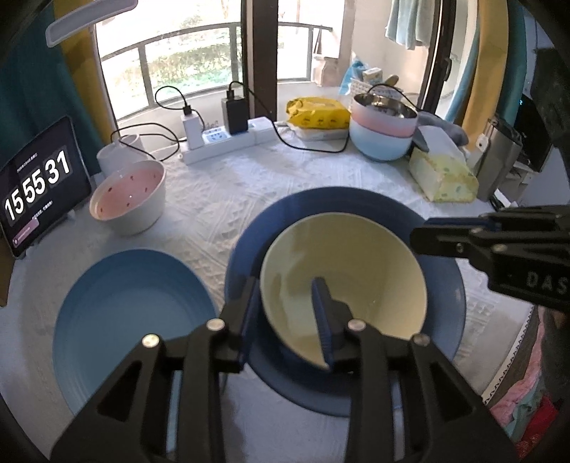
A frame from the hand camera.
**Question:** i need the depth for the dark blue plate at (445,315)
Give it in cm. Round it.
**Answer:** approx. 11 cm

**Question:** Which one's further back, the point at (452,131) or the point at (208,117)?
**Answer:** the point at (208,117)

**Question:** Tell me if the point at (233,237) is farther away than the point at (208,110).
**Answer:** no

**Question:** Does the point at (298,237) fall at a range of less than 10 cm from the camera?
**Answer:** no

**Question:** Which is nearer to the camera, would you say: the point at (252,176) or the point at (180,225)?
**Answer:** the point at (180,225)

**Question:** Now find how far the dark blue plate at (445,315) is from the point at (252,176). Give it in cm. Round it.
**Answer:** approx. 30 cm

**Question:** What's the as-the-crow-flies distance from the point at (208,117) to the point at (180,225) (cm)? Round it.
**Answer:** approx. 168 cm

